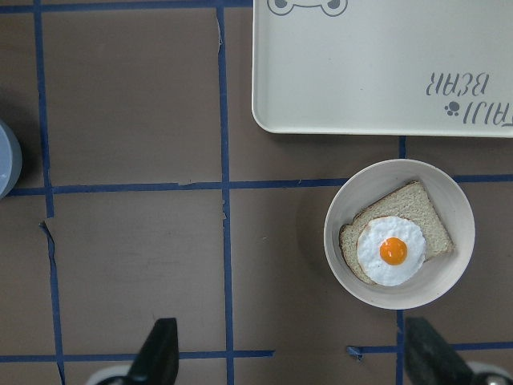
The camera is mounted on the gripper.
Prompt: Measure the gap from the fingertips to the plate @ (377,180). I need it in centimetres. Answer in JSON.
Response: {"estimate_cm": 36.7}

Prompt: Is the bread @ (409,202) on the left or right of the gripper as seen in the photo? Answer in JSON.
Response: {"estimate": "right"}

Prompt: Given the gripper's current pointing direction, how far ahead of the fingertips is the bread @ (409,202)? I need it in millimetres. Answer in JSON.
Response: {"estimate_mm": 331}

